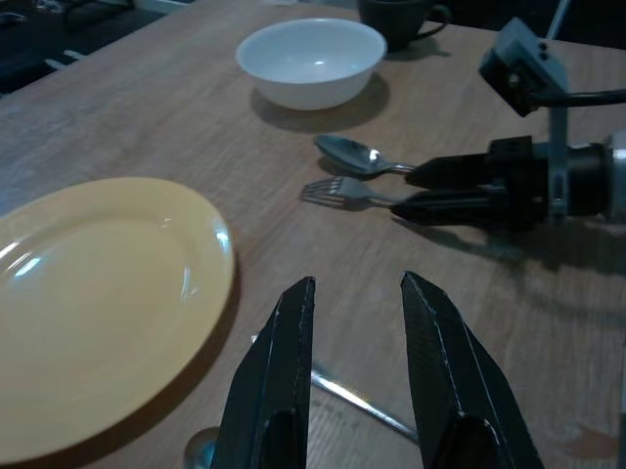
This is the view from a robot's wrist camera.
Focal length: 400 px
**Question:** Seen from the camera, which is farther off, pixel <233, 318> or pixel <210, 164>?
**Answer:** It would be pixel <210, 164>.

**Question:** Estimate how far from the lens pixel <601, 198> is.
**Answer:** Roughly 0.241 m.

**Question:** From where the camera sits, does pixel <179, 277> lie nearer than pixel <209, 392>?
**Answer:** no

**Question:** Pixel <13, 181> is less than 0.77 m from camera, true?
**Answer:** yes

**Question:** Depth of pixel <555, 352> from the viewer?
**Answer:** I'd estimate 0.224 m.

